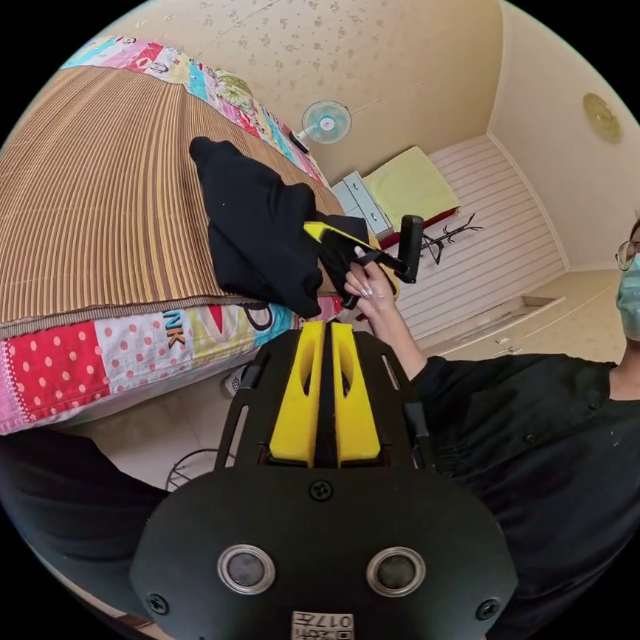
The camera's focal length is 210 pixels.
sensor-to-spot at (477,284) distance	2.4m.
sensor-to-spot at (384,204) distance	2.4m.
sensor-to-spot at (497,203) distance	2.1m.
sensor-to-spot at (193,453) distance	0.7m.
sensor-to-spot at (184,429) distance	0.7m.
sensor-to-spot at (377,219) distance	2.3m.
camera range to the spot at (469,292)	2.5m.
